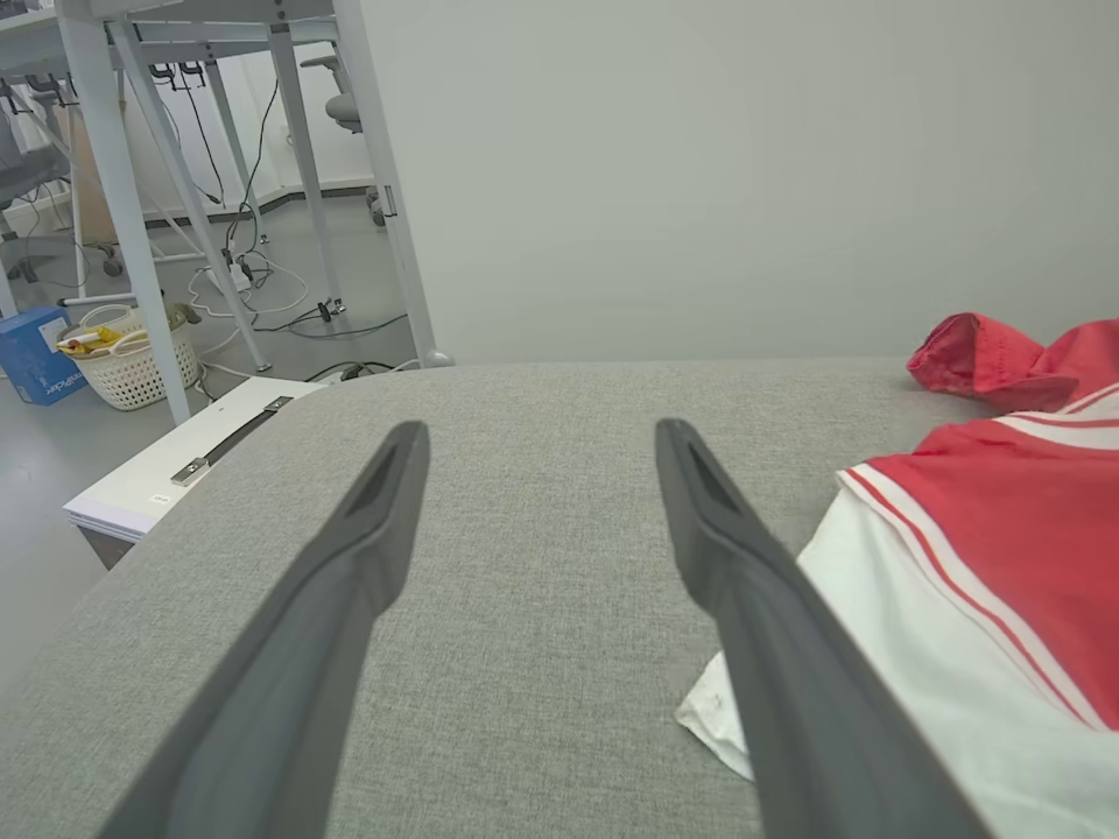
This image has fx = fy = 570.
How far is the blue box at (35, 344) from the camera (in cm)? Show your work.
Real size ≈ 20.7 cm
Edge pixels: (20, 314), (61, 396)
Size in the image = √((61 − 20)² + (396 − 314)²) = 92 px
Distance from the camera = focal length × real size / size in the image = 570 × 20.7 / 92 = 128.2 cm
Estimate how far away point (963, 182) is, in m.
0.502
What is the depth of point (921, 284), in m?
0.557
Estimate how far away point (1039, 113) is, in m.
0.459
